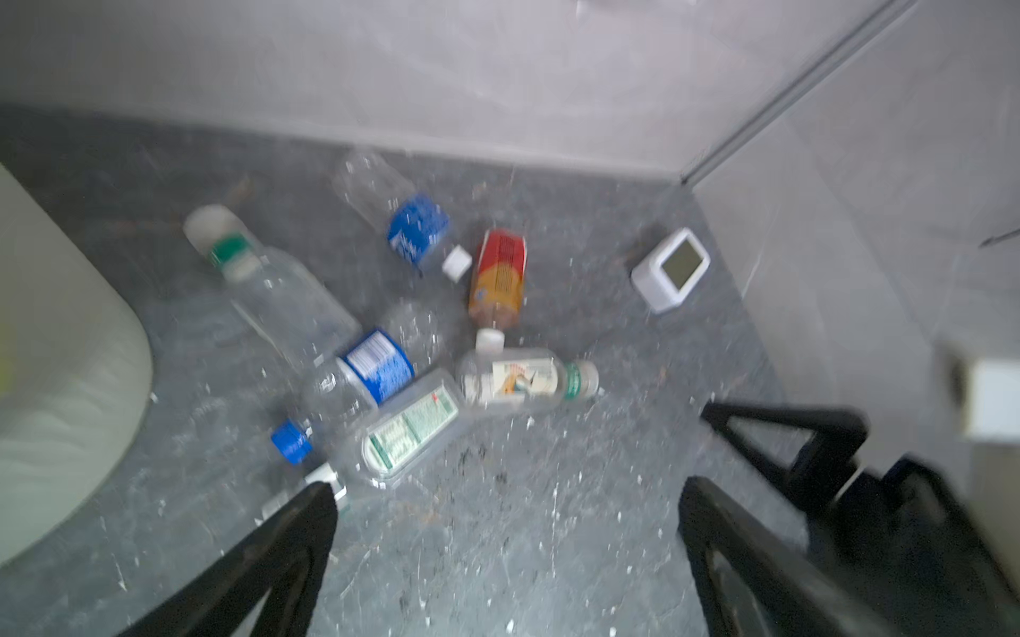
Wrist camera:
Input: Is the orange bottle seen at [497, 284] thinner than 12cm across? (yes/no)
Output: yes
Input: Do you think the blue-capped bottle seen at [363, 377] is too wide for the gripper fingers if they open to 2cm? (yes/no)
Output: yes
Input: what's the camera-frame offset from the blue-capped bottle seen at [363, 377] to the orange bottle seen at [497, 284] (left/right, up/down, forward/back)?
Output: right by 10.9cm, up by 7.7cm, forward by 9.1cm
